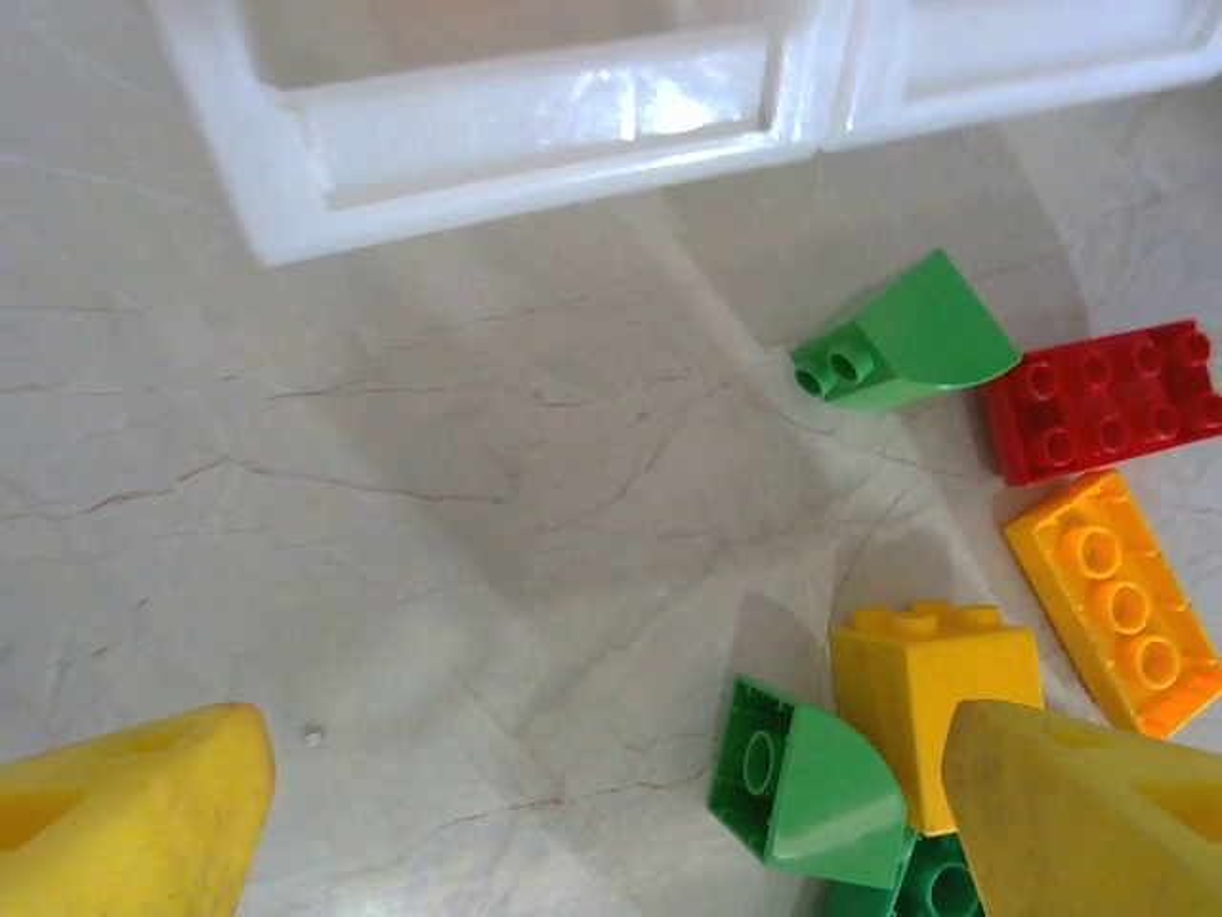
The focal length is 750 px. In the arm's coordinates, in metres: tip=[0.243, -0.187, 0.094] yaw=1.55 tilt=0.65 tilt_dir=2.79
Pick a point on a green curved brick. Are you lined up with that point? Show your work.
Green curved brick: pixel (814, 774)
Spot straight below the gripper: (520, 670)
Offset right in the picture ~ 0.053 m
Offset up in the picture ~ -0.018 m
Picture right, in the arm's axes = (cos(yaw), sin(yaw)) = (cos(1.55), sin(1.55)) = (0.021, 1.000)
Picture up, in the arm's axes = (-sin(yaw), cos(yaw)) = (-1.000, 0.021)
Move = offset right * picture right + offset up * picture up = 0.053 * (0.021, 1.000) + (-0.018) * (-1.000, 0.021) = (0.019, 0.053) m
New position = tip + move = (0.243, -0.187) + (0.019, 0.053) = (0.262, -0.134) m
Length of the move = sqrt(0.019**2 + 0.053**2) = 0.056 m
Lined up (within 0.02 m)? 0.056 >= 0.02, so no
